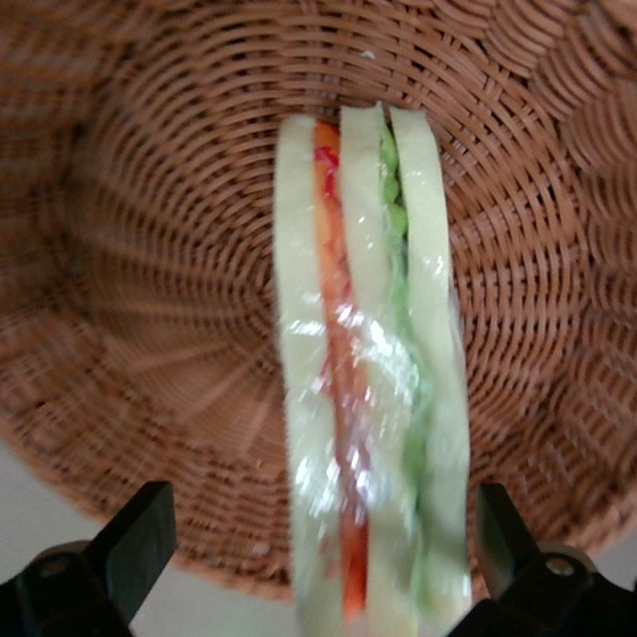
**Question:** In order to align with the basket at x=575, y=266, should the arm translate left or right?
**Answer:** Right, I think.

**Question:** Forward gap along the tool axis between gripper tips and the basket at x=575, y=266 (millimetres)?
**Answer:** 41 millimetres from the fingertips.

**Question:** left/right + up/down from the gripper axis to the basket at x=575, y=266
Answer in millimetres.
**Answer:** The gripper should go 91 millimetres right and 69 millimetres up.

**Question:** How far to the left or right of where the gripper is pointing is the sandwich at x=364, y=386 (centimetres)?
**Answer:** My estimate is 1 centimetre right.

